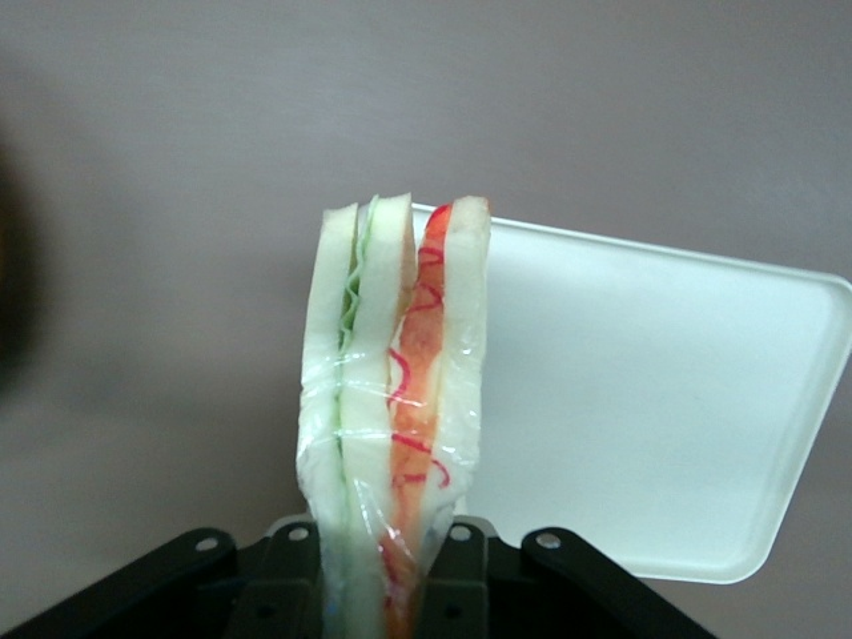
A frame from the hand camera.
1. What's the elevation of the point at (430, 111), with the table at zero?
0.0 cm
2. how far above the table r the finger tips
20.6 cm
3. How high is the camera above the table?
35.1 cm
